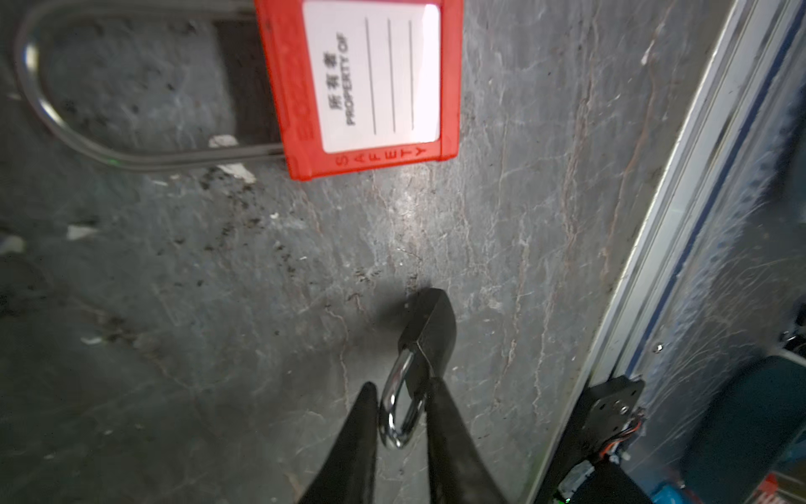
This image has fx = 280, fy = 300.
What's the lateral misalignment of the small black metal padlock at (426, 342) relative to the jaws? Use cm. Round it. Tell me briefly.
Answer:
Approximately 1 centimeter right.
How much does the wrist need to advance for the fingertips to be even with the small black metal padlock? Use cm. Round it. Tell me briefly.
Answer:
About 1 centimeter along the axis.
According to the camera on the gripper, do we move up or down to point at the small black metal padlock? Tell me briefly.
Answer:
The answer is up.
